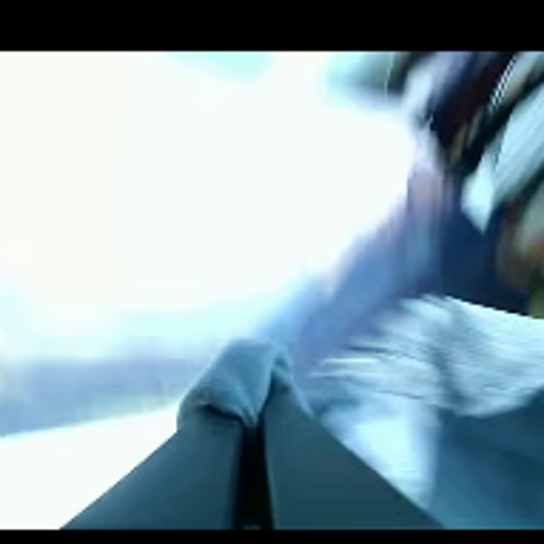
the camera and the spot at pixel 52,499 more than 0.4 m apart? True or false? True
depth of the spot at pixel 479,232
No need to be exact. 1.10 m
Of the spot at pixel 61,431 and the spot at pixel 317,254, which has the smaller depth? The spot at pixel 61,431
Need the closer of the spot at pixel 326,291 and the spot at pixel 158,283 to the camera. The spot at pixel 158,283
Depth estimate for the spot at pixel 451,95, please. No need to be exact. 1.07 m
